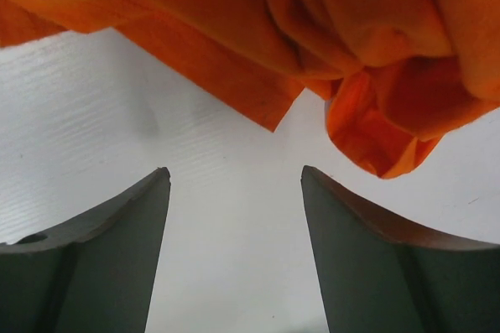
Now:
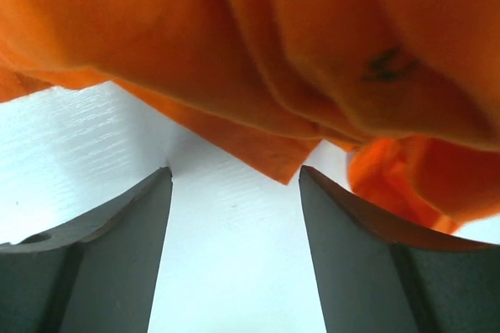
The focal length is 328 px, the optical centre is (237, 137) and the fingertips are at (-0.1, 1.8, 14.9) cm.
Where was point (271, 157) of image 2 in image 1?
[259, 105]
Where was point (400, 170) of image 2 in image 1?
[373, 116]
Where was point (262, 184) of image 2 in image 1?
[251, 132]
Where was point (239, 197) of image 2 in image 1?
[230, 147]
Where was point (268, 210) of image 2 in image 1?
[257, 161]
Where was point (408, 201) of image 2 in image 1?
[380, 143]
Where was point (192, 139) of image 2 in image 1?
[188, 88]
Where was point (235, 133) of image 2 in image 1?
[227, 81]
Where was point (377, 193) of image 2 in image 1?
[354, 138]
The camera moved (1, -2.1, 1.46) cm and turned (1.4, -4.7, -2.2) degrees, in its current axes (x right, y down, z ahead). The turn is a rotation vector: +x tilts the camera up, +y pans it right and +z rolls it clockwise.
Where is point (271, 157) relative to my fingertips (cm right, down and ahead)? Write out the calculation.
Same point in image 1: (259, 105)
Lens distortion: small
Without the rotation = (259, 105) rotated by (-1.4, 4.7, 2.2) degrees = (287, 114)
Shift in y = 114 - 157 = -43 px
Pixels from centre = 114 - 137 = -23 px
Depth = (focal length · move down - pixels from centre · move ahead) / shift = (328 · (-2.1) - (-23) · 1.46) / (-43) = (-688.8 - (-33.58)) / (-43) = -655.22 / (-43) = 15.2 cm
Right of the camera = (x - centre x) · depth / focal length = (271 - 237) · 15.2 / 328 = 1.6 cm
Down from the camera = (y - centre y) · depth / focal length = (157 - 137) · 15.2 / 328 = 0.9 cm
Offset = (right, down, depth) - fingertips = (1.6, 0.9, 15.2) - (-0.1, 1.8, 14.9) = (1.7, -0.9, 0.3) cm
Between the fingers? maybe
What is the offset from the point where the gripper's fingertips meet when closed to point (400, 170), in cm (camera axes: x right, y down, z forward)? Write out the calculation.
Same point in image 1: (373, 116)
Lens distortion: small
Without the rotation = (373, 116) rotated by (-1.4, 4.7, 2.2) degrees = (406, 129)
Shift in y = 129 - 170 = -41 px
Pixels from centre = 129 - 137 = -8 px
Depth = (focal length · move down - pixels from centre · move ahead) / shift = (328 · (-2.1) - (-8) · 1.46) / (-41) = (-688.8 - (-11.68)) / (-41) = -677.12 / (-41) = 16.5 cm
Right of the camera = (x - centre x) · depth / focal length = (400 - 237) · 16.5 / 328 = 8.2 cm
Down from the camera = (y - centre y) · depth / focal length = (170 - 137) · 16.5 / 328 = 1.7 cm
Offset = (right, down, depth) - fingertips = (8.2, 1.7, 16.5) - (-0.1, 1.8, 14.9) = (8.3, -0.1, 1.6) cm
Between the fingers? no
